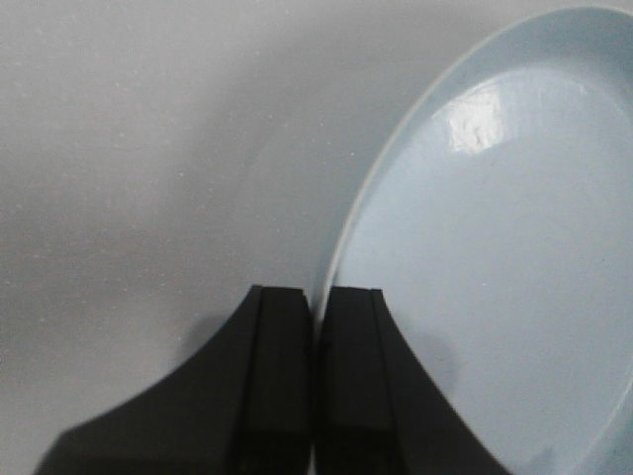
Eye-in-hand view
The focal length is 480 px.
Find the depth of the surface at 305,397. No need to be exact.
0.08 m.
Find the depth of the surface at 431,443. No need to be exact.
0.07 m.
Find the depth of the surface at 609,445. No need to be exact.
0.19 m.
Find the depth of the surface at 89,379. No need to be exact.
0.14 m.
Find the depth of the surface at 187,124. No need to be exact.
0.14 m.
